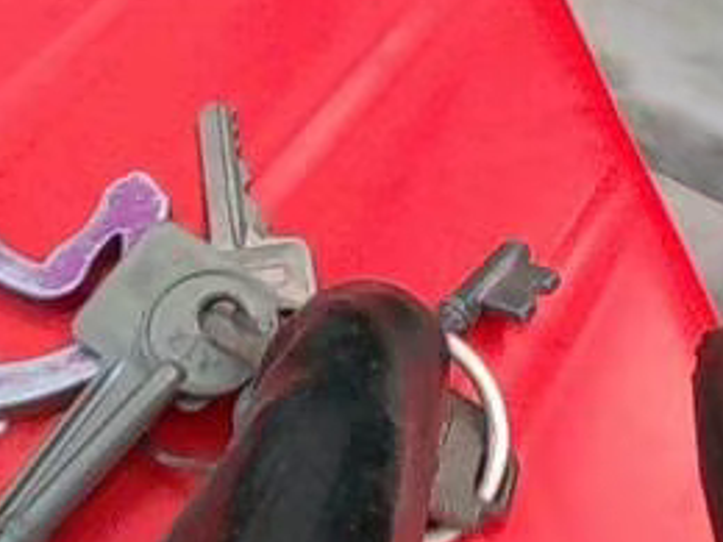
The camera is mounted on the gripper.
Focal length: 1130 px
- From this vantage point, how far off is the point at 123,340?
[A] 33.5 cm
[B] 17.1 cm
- [B] 17.1 cm
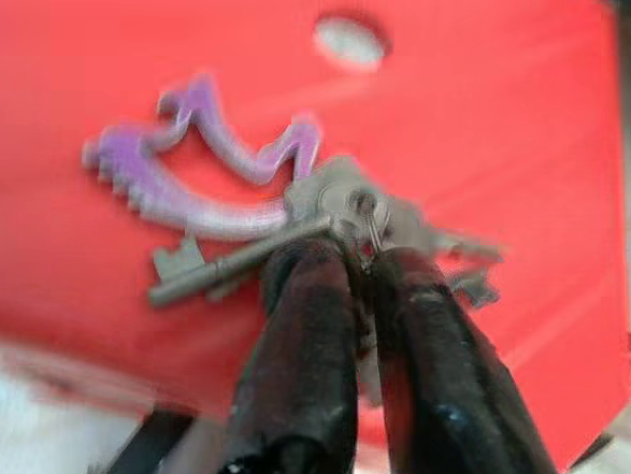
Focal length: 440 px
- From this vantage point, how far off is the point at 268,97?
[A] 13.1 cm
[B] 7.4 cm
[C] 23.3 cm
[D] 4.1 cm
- [A] 13.1 cm
